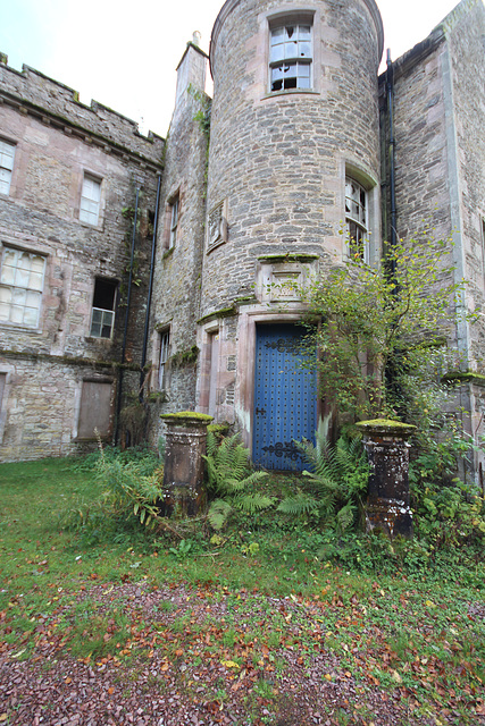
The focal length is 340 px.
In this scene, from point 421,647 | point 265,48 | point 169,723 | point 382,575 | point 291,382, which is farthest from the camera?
point 265,48

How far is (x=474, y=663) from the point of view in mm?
2404

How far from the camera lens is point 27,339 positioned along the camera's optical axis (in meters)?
9.76

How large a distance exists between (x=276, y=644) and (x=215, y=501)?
2092 mm

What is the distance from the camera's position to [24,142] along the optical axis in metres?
10.2

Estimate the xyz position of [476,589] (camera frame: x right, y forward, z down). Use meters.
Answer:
(2.29, 3.35, 2.22)

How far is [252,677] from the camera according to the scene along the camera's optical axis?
223 centimetres

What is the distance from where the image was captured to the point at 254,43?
787 centimetres

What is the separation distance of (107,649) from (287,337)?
5.34 meters

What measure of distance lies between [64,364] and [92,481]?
4.29m

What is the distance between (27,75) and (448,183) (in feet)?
40.7

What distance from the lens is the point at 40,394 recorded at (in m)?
9.77

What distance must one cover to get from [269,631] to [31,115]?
14032 mm

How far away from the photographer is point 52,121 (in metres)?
10.7

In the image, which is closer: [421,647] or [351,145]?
[421,647]

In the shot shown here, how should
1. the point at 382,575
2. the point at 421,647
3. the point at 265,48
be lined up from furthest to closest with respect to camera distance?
the point at 265,48 > the point at 382,575 > the point at 421,647

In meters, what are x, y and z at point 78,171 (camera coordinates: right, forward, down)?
(-5.33, 11.15, -6.24)

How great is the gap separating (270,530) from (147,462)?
3.45 meters

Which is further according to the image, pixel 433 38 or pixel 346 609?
pixel 433 38

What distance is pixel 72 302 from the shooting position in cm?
1058

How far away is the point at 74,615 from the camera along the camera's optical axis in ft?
9.04

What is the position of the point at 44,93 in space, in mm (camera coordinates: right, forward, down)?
(-6224, 10766, -8496)

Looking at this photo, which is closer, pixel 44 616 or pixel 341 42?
pixel 44 616
